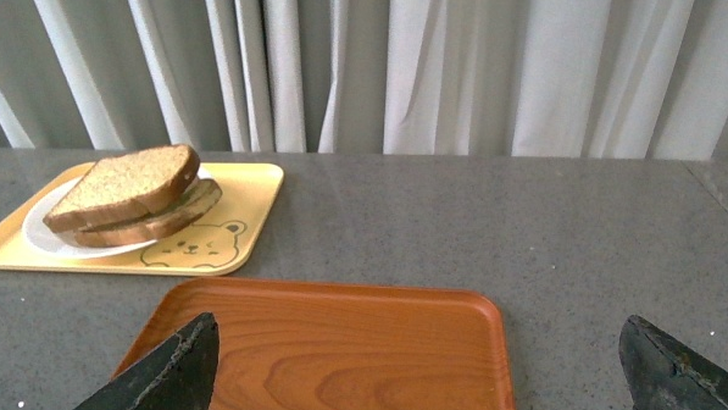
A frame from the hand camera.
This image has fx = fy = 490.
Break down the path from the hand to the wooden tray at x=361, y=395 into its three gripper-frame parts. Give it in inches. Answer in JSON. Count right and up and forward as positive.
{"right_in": -0.9, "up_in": -9.1, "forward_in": 6.9}
